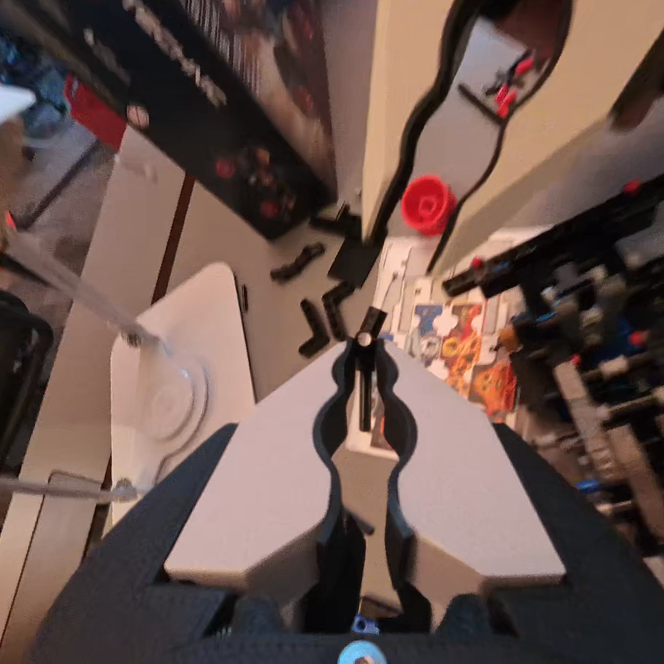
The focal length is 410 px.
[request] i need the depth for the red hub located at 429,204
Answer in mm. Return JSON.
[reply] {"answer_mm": 262}
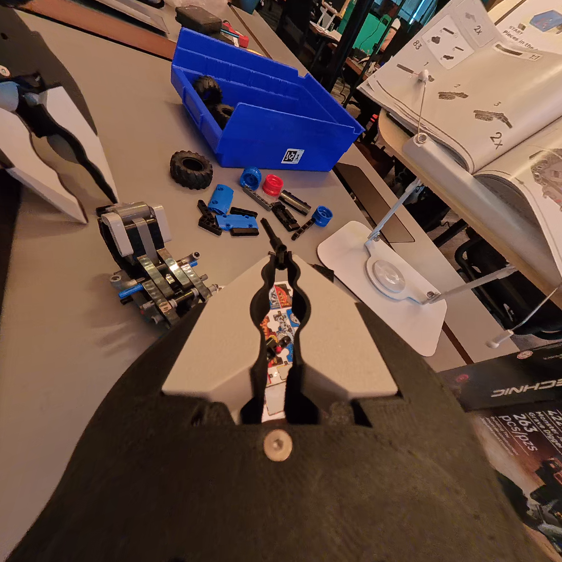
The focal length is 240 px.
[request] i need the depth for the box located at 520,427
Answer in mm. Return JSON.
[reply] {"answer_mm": 173}
